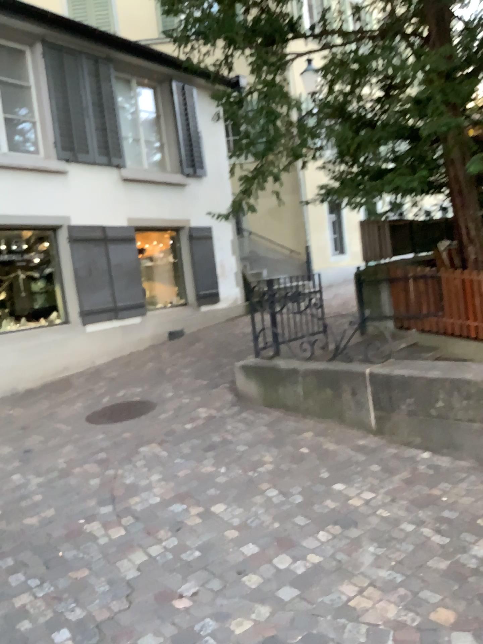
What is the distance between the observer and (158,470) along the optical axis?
3.94m

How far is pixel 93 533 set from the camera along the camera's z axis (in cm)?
312

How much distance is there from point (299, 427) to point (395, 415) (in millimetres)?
814

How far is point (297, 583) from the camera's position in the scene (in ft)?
8.23

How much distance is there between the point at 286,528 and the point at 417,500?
817 mm

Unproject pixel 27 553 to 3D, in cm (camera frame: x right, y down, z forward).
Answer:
(-116, 131, 297)

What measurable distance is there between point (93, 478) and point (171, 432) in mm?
943

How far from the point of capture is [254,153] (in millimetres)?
4234

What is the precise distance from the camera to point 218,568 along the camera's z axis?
2672 mm

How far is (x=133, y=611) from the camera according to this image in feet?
7.91

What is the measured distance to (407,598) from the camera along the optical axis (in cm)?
235

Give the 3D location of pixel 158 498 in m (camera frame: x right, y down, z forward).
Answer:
(-0.53, 1.18, 3.50)

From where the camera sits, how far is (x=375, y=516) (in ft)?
10.0

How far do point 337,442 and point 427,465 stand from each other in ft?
2.39

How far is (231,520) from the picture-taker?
3.14 metres

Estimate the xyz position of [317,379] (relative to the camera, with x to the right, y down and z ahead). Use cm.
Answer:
(69, 58, 485)
